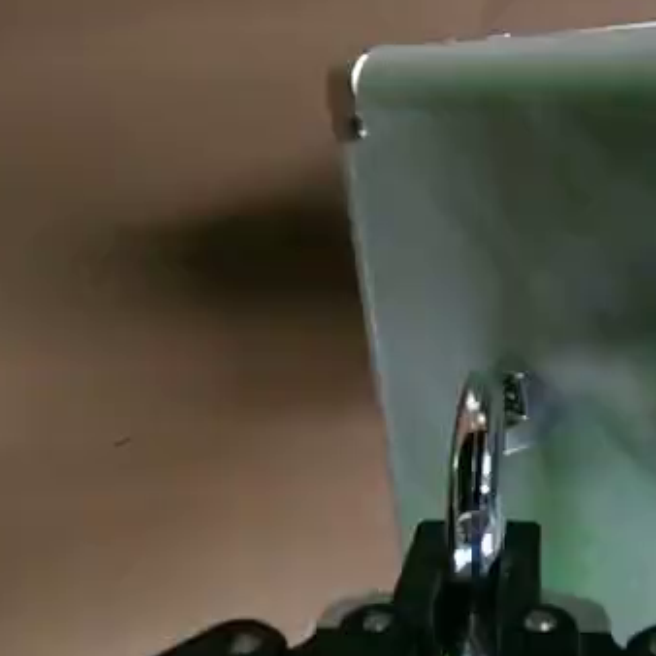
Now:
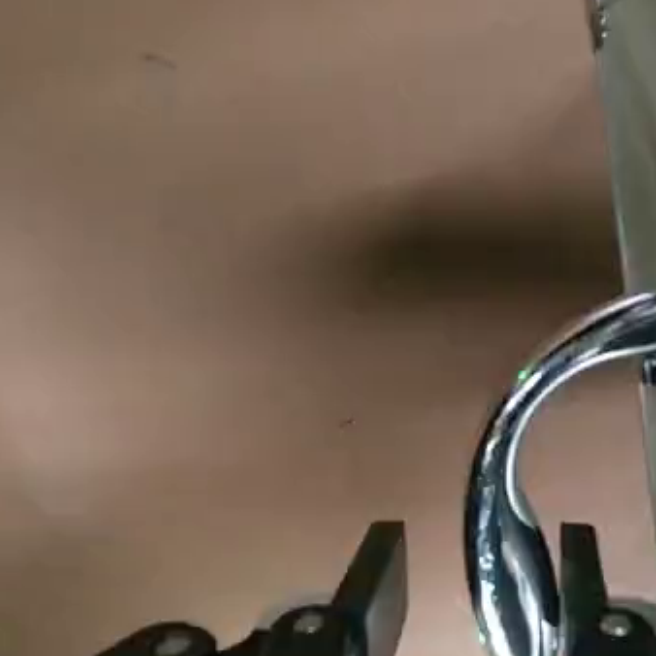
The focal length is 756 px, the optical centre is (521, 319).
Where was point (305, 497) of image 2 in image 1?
[84, 513]
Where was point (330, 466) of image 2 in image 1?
[110, 483]
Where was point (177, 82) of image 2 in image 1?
out of view
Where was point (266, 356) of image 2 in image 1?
[40, 373]
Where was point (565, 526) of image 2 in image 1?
on the gripper
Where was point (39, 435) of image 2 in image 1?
out of view
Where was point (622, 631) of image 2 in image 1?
on the gripper
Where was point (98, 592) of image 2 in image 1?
out of view
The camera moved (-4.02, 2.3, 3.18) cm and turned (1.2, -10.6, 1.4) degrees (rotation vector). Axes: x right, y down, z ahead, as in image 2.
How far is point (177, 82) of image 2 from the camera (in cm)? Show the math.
Same point in image 1: out of view, so can't triangulate
Depth ≈ 36.0 cm
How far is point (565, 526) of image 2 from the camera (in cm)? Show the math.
Same point in image 1: it moves with the camera, so can't triangulate
Depth ≈ 15.5 cm
